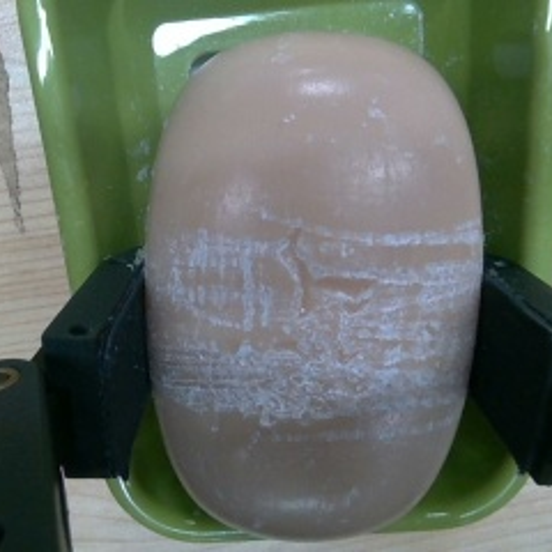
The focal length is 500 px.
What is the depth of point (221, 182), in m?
0.065
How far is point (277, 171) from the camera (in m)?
0.064
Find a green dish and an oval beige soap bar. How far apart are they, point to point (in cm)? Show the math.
Green dish: pixel (116, 51), depth ≈ 10.2 cm
Oval beige soap bar: pixel (316, 244), depth ≈ 6.5 cm
Difference in the image plane ≈ 5.5 cm
Depth difference = 10.2 − 6.5 = 3.7 cm
Distance = √(difference in the image plane² + depth difference²) = √(5.5² + 3.7²) = 6.6 cm
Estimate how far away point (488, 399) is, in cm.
7.8
